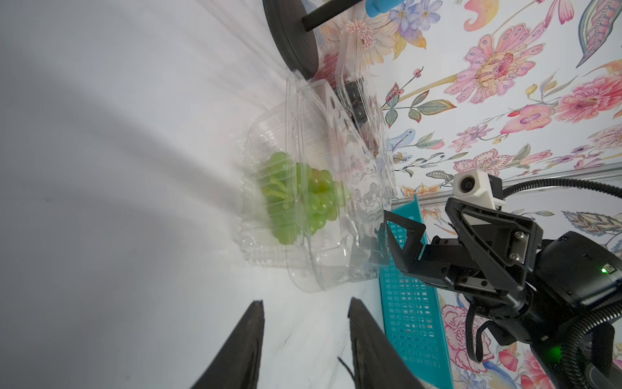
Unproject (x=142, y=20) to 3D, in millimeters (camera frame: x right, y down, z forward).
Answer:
(-89, -85, 117)

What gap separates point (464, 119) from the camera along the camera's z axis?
1.733ft

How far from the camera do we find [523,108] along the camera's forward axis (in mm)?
494

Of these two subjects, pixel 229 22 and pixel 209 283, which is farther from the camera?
pixel 229 22

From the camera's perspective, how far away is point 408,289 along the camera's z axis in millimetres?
431

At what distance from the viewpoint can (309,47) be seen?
28.7 centimetres

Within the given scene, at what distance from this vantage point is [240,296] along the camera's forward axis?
14.3 centimetres

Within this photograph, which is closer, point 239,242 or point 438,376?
point 239,242

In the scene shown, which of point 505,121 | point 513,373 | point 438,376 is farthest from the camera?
point 513,373

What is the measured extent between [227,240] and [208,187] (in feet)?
0.110

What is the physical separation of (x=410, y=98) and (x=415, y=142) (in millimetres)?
153

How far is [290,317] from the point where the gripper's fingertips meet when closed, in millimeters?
105

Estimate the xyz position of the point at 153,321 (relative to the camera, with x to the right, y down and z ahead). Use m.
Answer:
(-0.070, 0.056, 0.098)

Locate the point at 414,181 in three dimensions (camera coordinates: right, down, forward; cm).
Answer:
(37.4, -2.8, 76.9)

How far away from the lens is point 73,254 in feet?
0.262

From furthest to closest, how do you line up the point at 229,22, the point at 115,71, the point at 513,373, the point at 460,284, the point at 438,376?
the point at 513,373 > the point at 438,376 > the point at 460,284 > the point at 229,22 > the point at 115,71

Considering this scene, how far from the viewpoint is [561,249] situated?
0.232 m

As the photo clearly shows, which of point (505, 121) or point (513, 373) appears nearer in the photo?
point (505, 121)

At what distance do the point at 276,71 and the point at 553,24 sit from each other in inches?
18.58

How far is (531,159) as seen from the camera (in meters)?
0.638

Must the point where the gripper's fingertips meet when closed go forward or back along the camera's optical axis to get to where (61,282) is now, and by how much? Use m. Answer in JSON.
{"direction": "back", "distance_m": 0.019}

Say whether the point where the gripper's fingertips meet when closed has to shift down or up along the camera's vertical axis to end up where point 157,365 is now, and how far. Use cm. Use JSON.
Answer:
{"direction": "down", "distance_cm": 2.3}

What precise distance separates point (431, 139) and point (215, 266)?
62.6 cm

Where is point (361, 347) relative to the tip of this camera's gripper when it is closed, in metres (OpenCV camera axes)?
(0.018, 0.001, -0.019)

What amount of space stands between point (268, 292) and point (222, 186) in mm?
83

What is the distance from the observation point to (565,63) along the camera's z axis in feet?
1.331

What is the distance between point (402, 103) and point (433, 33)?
141 millimetres
